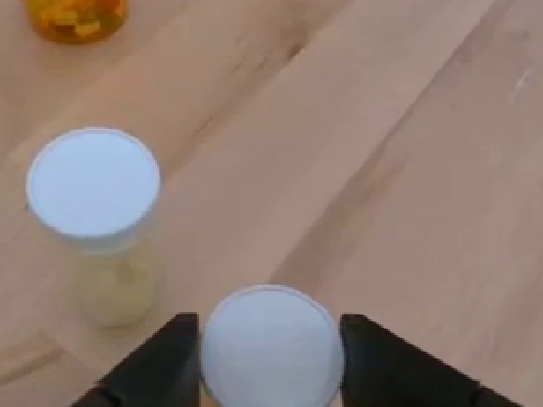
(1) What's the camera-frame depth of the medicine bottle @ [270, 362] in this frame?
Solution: 97mm
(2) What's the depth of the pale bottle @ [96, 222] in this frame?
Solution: 106mm
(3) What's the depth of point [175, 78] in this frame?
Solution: 206mm
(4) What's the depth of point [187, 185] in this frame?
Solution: 184mm
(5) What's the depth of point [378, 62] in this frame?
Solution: 223mm
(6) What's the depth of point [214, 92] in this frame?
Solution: 205mm
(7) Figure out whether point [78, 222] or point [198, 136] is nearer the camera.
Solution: point [78, 222]
